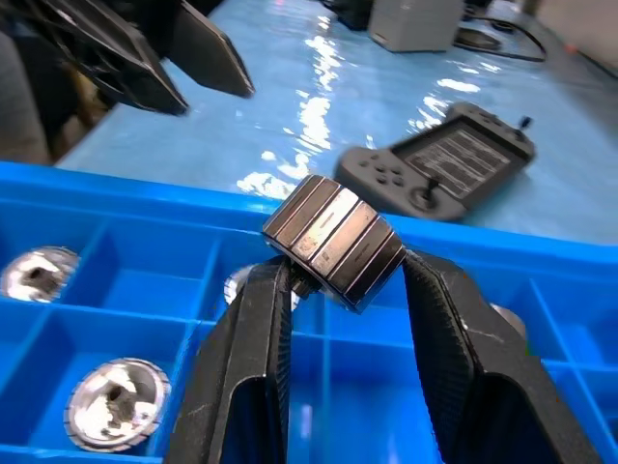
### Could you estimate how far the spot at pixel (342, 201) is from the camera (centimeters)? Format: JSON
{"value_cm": 9.4}

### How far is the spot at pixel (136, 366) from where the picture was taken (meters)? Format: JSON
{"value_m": 0.145}

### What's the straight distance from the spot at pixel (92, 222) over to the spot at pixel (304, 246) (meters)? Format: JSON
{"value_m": 0.126}

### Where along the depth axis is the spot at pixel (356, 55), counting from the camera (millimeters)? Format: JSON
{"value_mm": 516}

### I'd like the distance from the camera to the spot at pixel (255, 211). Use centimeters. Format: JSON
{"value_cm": 16.7}

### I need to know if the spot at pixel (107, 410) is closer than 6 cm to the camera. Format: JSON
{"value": false}

